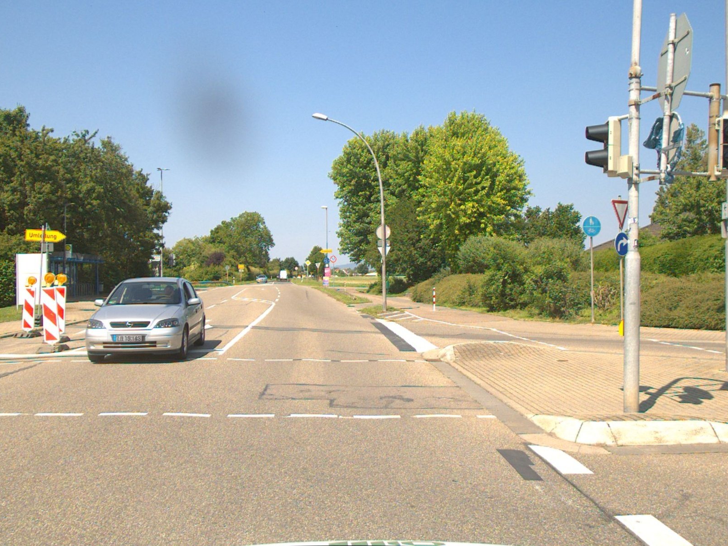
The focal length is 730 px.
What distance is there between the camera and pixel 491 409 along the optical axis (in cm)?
842

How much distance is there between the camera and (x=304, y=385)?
996 centimetres

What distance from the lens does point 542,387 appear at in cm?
1007

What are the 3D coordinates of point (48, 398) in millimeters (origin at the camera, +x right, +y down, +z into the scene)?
(-3818, 1445, 8817)

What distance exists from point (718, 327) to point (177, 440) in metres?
16.7

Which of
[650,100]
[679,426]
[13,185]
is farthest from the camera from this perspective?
[13,185]

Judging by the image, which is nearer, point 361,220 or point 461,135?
point 461,135

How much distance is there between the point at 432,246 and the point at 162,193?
26.9m

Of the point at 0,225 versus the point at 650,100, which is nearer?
the point at 650,100

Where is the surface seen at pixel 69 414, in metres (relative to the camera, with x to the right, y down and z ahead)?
(-3.13, 1.44, 7.77)

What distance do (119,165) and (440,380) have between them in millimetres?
46964

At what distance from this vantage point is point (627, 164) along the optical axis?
7.94 m

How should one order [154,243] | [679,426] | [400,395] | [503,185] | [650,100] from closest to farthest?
[679,426]
[650,100]
[400,395]
[503,185]
[154,243]

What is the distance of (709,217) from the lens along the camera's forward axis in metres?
34.1

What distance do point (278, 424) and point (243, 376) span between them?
3.64 meters

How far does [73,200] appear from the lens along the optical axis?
46713 mm

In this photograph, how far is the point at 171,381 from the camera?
10.2m

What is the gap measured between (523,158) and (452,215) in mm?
7443

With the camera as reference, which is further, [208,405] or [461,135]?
[461,135]

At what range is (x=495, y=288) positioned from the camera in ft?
94.0

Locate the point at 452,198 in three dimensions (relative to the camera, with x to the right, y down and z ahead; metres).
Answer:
(6.44, -5.19, 53.68)

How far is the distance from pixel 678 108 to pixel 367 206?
6047cm

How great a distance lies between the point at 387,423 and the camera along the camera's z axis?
25.4 ft
